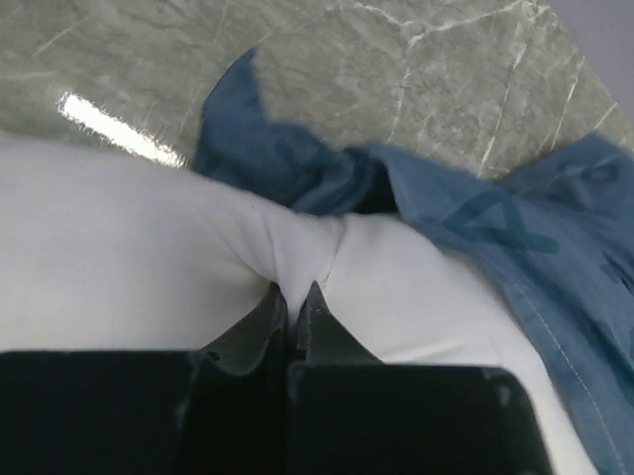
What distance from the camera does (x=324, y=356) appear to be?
76mm

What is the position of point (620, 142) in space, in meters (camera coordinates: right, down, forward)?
(0.416, -0.132, 0.522)

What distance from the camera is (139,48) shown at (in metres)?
0.268

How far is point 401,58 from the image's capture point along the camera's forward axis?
0.359m

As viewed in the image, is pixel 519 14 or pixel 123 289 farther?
pixel 519 14

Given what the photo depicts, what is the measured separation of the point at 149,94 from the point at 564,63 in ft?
1.518

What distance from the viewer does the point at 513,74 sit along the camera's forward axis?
42.2 centimetres

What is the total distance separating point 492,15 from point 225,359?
1.512ft

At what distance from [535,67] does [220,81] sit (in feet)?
1.180

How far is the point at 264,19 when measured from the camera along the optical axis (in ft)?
0.987

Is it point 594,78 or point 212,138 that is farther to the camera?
point 594,78

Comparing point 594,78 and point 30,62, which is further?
point 594,78

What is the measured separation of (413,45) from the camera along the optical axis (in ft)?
1.188

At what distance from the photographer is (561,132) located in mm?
468

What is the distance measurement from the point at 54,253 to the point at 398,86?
1.007ft

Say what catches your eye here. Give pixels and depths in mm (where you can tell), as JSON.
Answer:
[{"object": "pillow", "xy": [150, 257], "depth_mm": 210}, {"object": "pillowcase", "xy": [555, 228]}]

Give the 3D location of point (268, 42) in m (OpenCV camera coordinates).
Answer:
(-0.037, -0.157, 0.305)

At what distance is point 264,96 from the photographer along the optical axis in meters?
0.309
